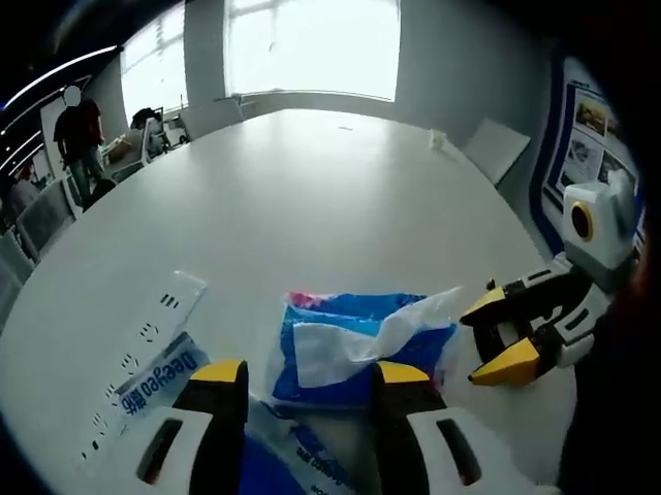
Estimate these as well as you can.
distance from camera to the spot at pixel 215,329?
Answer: Roughly 0.19 m from the viewpoint.
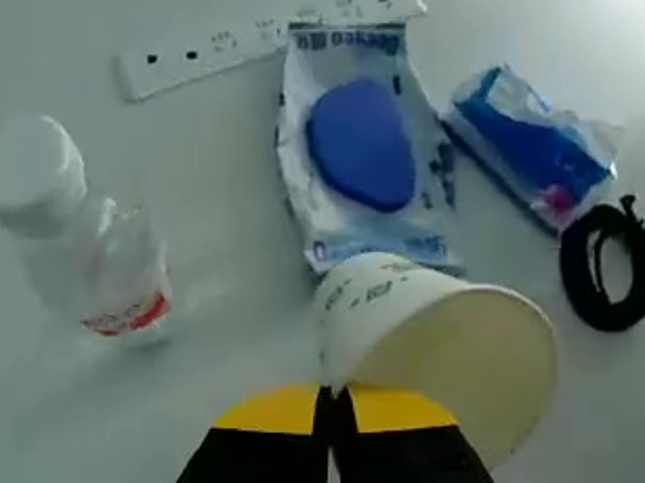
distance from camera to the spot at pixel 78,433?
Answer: Roughly 0.24 m from the viewpoint.
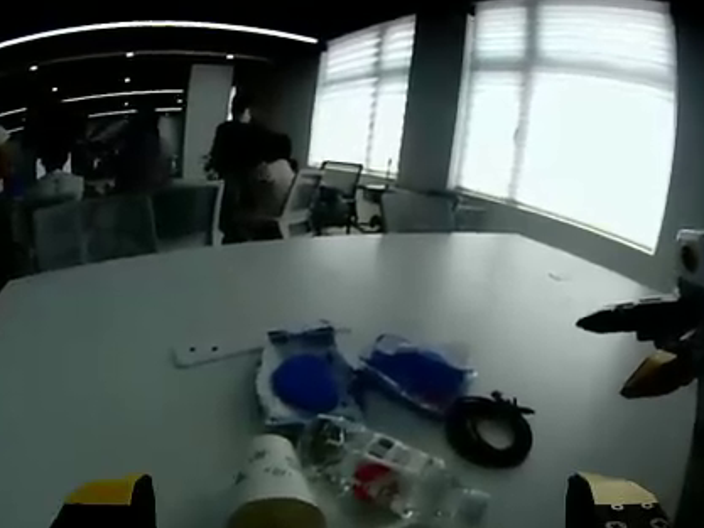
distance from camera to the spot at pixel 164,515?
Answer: Roughly 0.22 m from the viewpoint.
